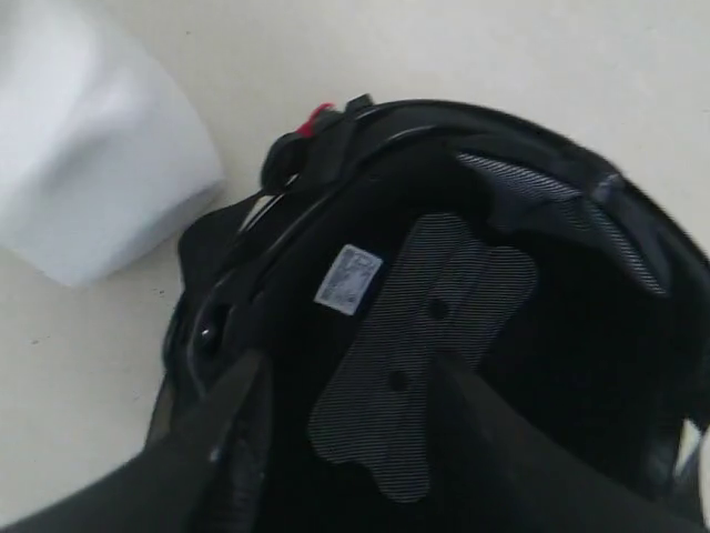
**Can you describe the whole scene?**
A black helmet lies with its open inside facing the camera, showing dark padding, a small white label and straps with a bit of red. A smooth white object sits at the upper left on a pale surface. Dark, blurry gripper fingers reach in from the bottom.

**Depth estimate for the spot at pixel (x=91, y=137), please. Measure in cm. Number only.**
27.2

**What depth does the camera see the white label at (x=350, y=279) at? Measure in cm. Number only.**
32.2

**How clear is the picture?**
It is somewhat soft, with blurry dark shapes at the bottom edge and little detail in the darkest areas.

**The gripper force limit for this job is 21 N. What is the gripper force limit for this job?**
21 N

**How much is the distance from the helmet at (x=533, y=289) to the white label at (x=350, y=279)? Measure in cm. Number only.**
10.3

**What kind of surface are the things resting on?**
A plain, pale off-white surface

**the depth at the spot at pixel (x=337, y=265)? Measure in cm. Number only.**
31.5

